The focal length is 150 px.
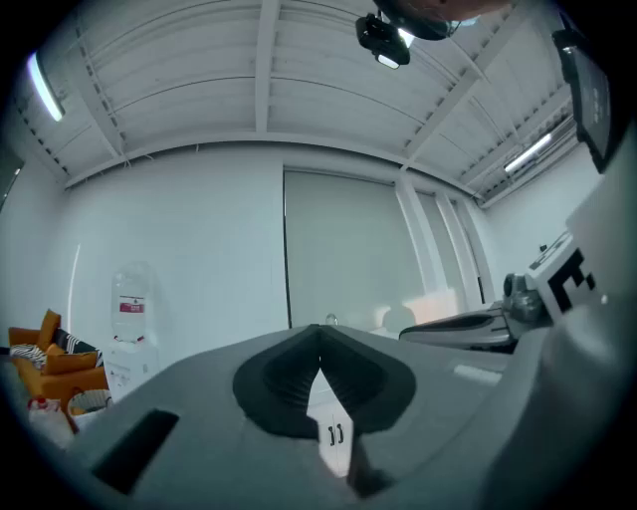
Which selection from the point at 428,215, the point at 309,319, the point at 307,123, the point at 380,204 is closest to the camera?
the point at 309,319

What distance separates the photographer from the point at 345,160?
1631 millimetres

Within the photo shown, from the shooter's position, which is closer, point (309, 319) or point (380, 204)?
point (309, 319)

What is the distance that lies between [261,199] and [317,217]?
55.7cm

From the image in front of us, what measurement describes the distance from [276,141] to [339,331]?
2010 mm

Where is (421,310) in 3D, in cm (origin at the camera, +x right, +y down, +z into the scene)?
(115.5, 64.2, 144.1)

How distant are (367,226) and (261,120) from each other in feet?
5.097

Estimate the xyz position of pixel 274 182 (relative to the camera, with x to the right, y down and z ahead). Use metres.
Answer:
(-0.415, -0.657, 1.293)

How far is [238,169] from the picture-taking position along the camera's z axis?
1251 millimetres

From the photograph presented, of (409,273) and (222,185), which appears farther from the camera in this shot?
(409,273)

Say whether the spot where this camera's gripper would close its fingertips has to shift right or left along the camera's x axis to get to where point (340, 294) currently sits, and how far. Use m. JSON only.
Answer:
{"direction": "right", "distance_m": 0.185}

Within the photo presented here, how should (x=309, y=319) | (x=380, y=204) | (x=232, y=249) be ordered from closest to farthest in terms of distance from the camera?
(x=232, y=249), (x=309, y=319), (x=380, y=204)

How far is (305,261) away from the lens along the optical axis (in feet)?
4.268

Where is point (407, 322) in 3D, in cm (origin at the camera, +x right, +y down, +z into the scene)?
(92.4, 71.9, 135.3)

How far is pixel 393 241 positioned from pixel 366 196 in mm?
642

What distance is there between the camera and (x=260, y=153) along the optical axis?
1376mm

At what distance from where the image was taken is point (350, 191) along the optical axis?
1.712 meters

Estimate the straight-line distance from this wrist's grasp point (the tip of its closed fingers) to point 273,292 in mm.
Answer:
970

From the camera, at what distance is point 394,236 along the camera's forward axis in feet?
5.457

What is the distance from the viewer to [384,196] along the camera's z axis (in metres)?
1.850

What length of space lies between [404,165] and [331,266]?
5.924ft

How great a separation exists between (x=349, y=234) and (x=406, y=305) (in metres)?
0.966

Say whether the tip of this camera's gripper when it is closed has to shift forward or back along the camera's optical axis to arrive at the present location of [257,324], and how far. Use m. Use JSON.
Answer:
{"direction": "forward", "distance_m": 0.795}

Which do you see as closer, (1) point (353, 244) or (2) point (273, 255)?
(2) point (273, 255)

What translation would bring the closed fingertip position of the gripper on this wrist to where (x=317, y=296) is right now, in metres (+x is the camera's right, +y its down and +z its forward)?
(-0.023, 0.307, 1.119)

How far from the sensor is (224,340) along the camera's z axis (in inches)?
32.18

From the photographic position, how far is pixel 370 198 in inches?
69.47
